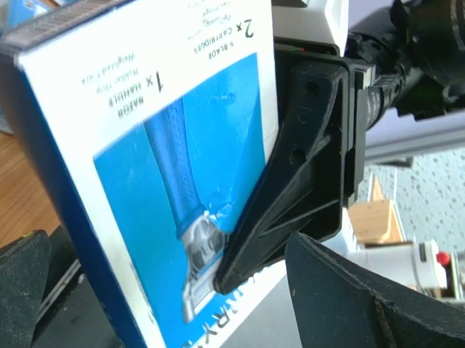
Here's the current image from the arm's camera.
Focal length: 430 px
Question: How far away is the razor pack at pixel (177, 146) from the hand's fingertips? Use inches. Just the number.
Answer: 1.6

